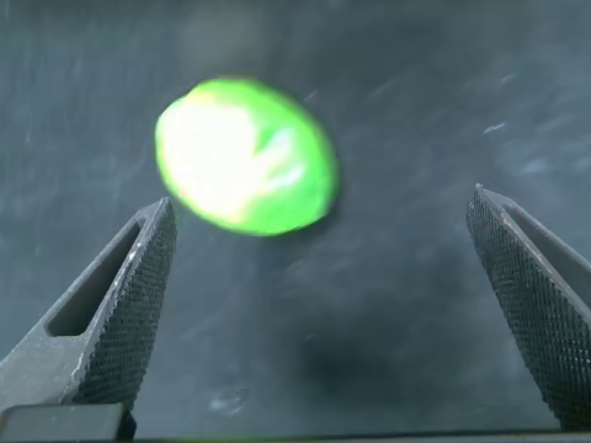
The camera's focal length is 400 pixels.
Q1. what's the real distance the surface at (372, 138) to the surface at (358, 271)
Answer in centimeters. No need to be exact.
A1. 8 cm

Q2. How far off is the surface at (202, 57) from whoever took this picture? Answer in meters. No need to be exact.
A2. 0.21 m

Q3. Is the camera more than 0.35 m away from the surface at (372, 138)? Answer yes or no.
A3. no

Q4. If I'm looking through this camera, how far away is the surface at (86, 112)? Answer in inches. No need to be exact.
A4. 8 in

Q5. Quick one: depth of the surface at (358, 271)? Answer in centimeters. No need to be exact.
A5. 24 cm

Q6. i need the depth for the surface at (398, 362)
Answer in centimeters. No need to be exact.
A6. 25 cm

